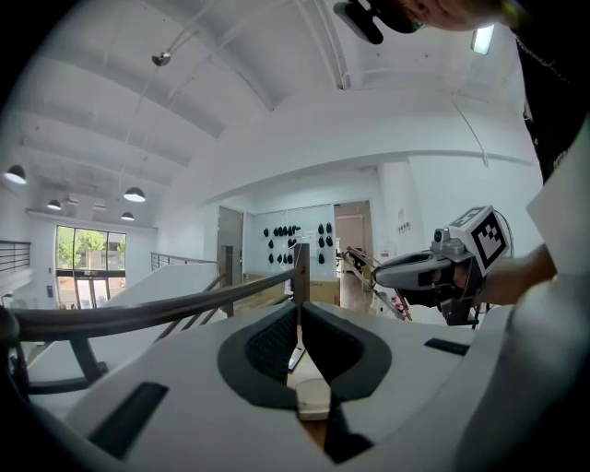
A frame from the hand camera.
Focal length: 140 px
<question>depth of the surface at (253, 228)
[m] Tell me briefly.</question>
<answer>4.23 metres, roughly.</answer>
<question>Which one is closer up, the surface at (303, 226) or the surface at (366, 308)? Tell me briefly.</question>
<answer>The surface at (366, 308) is closer.</answer>
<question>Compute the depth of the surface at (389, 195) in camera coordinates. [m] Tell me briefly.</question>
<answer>Depth: 2.11 metres.</answer>
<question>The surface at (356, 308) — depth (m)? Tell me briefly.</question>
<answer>2.45 metres from the camera.</answer>
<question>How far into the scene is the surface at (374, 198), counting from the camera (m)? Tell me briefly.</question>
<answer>About 2.88 metres from the camera.</answer>
